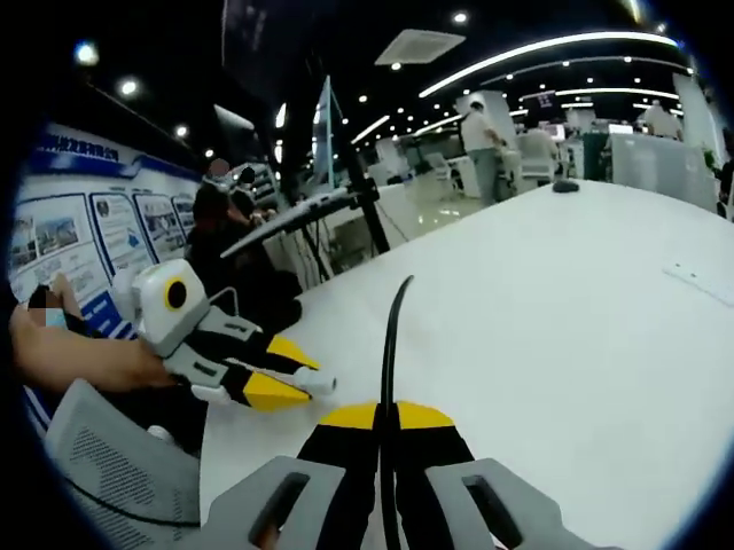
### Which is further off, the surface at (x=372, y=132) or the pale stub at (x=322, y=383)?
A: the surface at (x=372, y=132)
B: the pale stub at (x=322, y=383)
A

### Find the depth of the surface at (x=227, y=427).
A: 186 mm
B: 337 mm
A

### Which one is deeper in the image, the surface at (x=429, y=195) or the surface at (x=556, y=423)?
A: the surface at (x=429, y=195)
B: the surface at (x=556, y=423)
A

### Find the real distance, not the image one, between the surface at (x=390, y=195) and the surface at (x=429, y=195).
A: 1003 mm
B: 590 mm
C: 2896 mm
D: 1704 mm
C

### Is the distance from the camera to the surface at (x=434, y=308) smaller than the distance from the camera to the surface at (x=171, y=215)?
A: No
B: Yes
B

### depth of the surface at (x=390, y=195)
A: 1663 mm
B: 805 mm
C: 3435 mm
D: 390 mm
A

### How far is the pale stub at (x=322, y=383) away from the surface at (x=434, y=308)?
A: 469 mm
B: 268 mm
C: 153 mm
C

